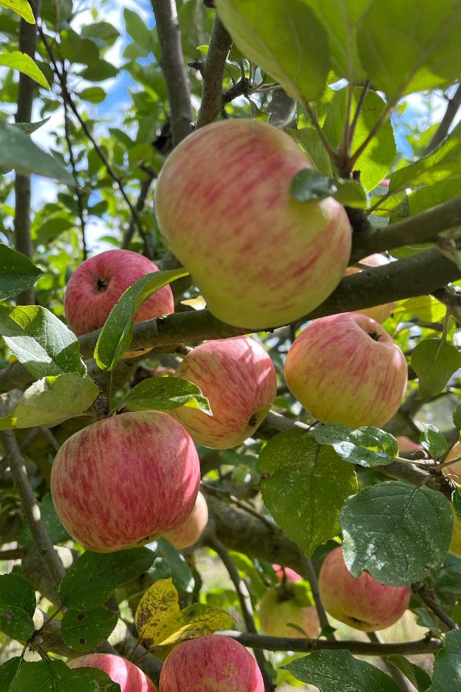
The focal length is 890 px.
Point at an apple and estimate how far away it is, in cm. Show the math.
Location: (250, 224)
Endpoints: (192, 133), (306, 311)
Span in the image = √((306 − 192)² + (311 − 133)²) = 211 px
Physical span ≈ 8.8 cm
Distance = focal length × physical span ÷ span in the image = 890 × 8.8 ÷ 211 = 37.1 cm
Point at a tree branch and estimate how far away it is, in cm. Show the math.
Location: (334, 646)
Endpoints: (218, 634), (438, 648)
Span in the image = √((438 − 218)² + (648 − 634)²) = 220 px
Physical span ≈ 14.2 cm
Distance = focal length × physical span ÷ span in the image = 890 × 14.2 ÷ 220 = 57.4 cm
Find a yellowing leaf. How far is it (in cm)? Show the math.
Location: (193, 624)
Endpoints: (158, 634), (228, 614)
Span in the image = √((228 − 158)² + (634 − 614)²) = 73 px
Physical span ≈ 4.4 cm
Distance = focal length × physical span ÷ span in the image = 890 × 4.4 ÷ 73 = 53.6 cm
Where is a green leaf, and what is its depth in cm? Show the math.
Location: (304, 487)
Endpoints: (286, 432), (322, 542)
Span in the image = √((322 − 286)² + (542 − 432)²) = 116 px
Physical span ≈ 7.0 cm
Distance = focal length × physical span ÷ span in the image = 890 × 7.0 ÷ 116 = 53.7 cm
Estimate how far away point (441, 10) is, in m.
0.34
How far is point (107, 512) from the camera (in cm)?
44.2
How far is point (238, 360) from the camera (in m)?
0.56
